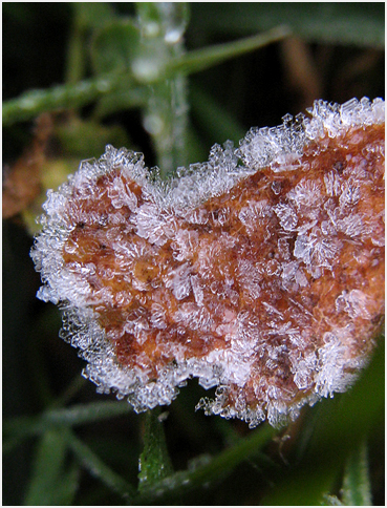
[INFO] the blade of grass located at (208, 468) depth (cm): 5.5
